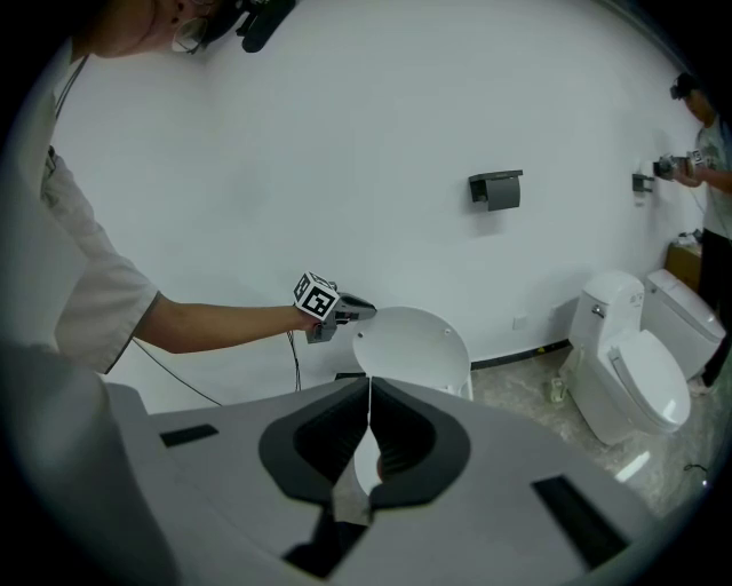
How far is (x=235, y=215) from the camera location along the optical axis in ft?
2.50

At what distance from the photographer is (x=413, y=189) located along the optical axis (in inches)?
23.55

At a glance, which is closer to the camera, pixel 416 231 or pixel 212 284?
pixel 416 231

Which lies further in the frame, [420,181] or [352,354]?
[352,354]

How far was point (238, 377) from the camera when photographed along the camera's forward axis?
3.535 ft

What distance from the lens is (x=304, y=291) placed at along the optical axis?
326 millimetres

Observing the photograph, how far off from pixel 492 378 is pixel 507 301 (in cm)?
53.7

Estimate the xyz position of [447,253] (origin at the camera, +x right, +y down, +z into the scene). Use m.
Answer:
(0.332, -0.171, 0.692)

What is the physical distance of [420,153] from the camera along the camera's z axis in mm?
526

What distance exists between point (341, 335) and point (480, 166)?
3.555 ft

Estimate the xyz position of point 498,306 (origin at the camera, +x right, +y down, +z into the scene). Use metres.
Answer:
(0.646, 0.063, 0.757)

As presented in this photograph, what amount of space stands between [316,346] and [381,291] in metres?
0.60

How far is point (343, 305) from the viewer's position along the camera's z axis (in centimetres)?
39.2

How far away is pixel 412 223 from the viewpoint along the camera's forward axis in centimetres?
66.4

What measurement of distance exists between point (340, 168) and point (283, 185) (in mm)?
284

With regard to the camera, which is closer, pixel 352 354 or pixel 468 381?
pixel 468 381

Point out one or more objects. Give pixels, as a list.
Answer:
- toilet lid (414, 347)

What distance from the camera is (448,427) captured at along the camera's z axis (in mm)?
53
